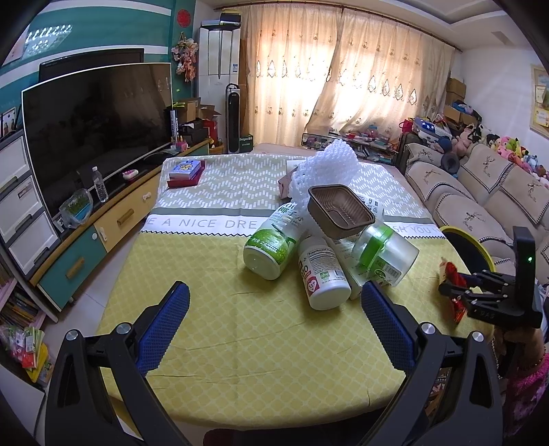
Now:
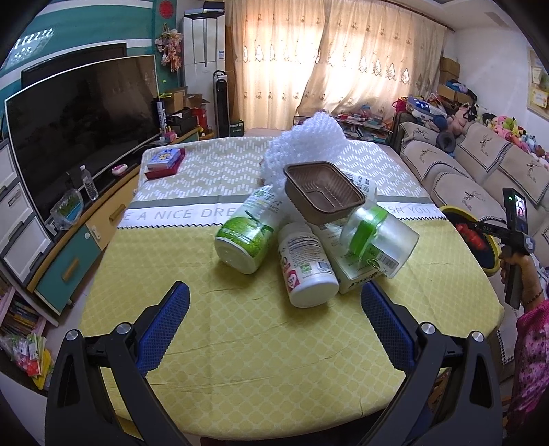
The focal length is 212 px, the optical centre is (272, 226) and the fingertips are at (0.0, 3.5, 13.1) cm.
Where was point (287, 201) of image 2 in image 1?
[308, 217]
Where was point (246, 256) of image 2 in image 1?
[273, 264]
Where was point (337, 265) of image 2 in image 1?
[349, 274]
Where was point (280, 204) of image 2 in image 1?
[302, 220]
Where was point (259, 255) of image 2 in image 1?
[284, 263]
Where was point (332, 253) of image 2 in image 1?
[344, 264]
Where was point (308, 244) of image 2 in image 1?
[325, 255]
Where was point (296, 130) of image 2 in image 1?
[318, 156]
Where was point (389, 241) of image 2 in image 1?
[393, 255]
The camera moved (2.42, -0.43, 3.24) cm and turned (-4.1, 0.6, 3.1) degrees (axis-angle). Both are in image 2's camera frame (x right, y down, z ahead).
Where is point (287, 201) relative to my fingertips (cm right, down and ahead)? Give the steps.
In image 1: (308, 217)
Lens distortion: small
Corrected for the turn = (308, 217) rotated by (4.1, -0.6, -3.1) degrees = (305, 200)
Parallax in x = 305 − 287 = 18 px
Pixels from centre = 305 − 272 = 33 px
Depth = (focal length × move right − pixels from centre × move ahead) ÷ parallax = (212 × 2.42 − 33 × 3.24) ÷ 18 = (513.04 − 106.92) ÷ 18 = 406.12 ÷ 18 = 22.6 cm
Right of the camera = (x − centre x) × depth ÷ focal length = (287 − 272) × 22.6 ÷ 212 = 1.6 cm
Down from the camera = (y − centre y) × depth ÷ focal length = (201 − 226) × 22.6 ÷ 212 = -2.7 cm
From the fingertips = (right, down, depth) − fingertips = (1.6, -2.7, 22.6) − (0.0, 3.5, 13.1) = (1.6, -6.2, 9.5) cm
Between the fingers? no
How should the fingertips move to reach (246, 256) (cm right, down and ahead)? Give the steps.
In image 1: (273, 264)
Lens distortion: small
Corrected for the turn = (273, 264) rotated by (4.1, -0.6, -3.1) degrees = (272, 248)
Parallax in x = 272 − 246 = 26 px
Pixels from centre = 272 − 272 = 0 px
Depth = (focal length × move right − pixels from centre × move ahead) ÷ parallax = (212 × 2.42 − 0 × 3.24) ÷ 26 = (513.04 − 0) ÷ 26 = 513.04 ÷ 26 = 19.7 cm
Right of the camera = (x − centre x) × depth ÷ focal length = (246 − 272) × 19.7 ÷ 212 = -2.4 cm
Down from the camera = (y − centre y) × depth ÷ focal length = (256 − 226) × 19.7 ÷ 212 = 2.8 cm
From the fingertips = (right, down, depth) − fingertips = (-2.4, 2.8, 19.7) − (0.0, 3.5, 13.1) = (-2.4, -0.7, 6.6) cm
Between the fingers? no
